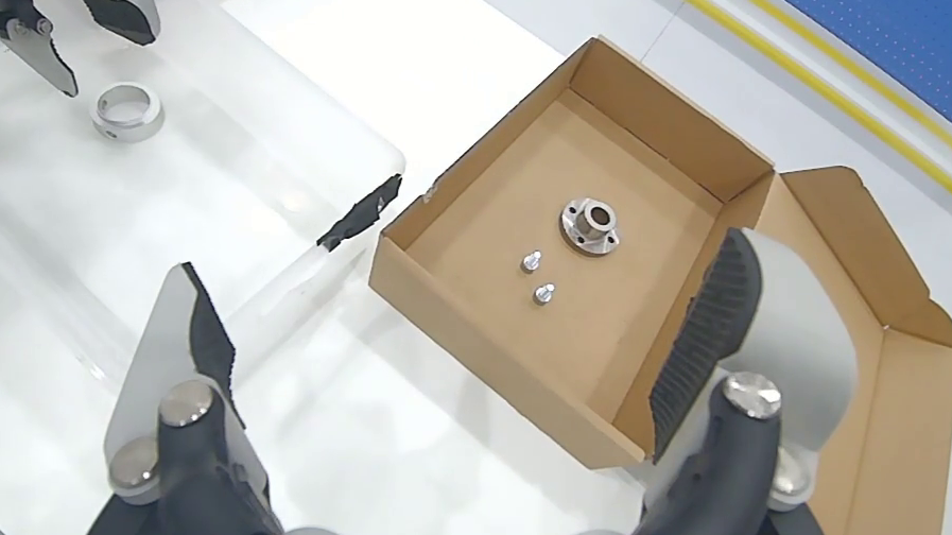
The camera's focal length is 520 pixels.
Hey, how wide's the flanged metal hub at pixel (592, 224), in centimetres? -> around 4.8 cm
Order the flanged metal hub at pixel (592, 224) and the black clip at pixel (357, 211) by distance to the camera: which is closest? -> the black clip
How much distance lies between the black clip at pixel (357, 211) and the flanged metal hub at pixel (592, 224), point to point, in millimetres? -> around 217 mm
